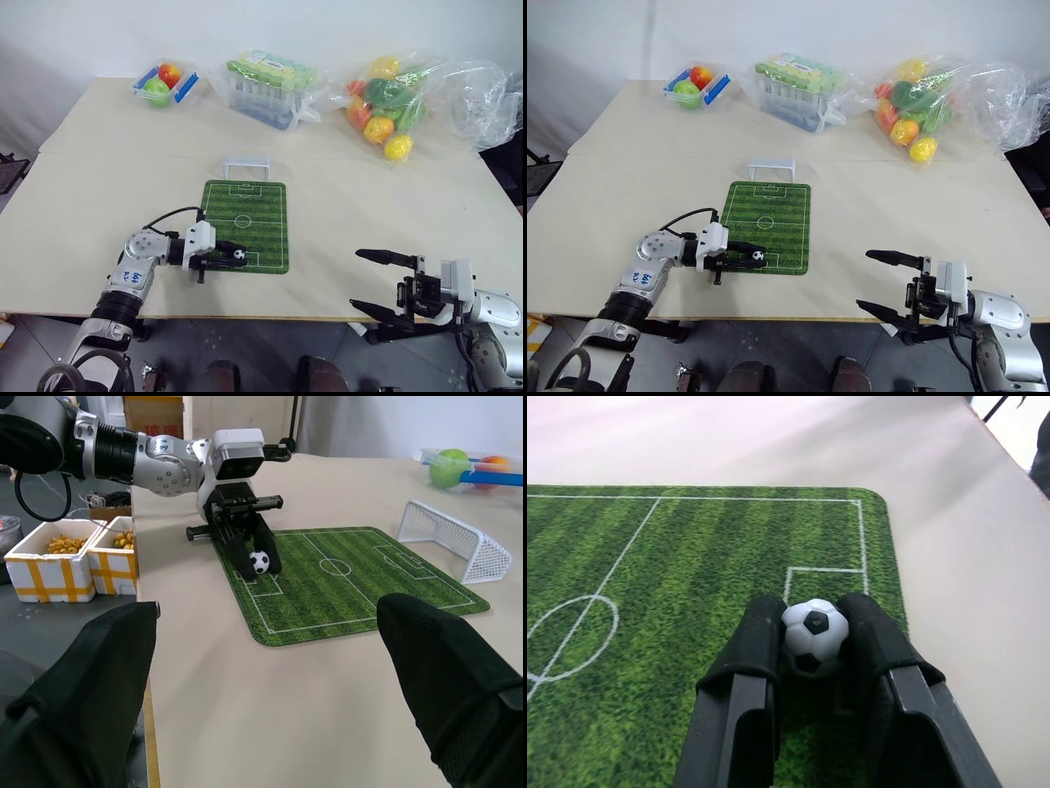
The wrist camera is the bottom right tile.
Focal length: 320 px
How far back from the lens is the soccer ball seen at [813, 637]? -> 3.2 in
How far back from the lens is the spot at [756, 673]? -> 2.5 in
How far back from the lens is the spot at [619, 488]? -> 7.6 in
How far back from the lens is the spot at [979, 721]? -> 3.4 in
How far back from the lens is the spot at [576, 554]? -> 5.9 in
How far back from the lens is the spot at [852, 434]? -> 8.6 in
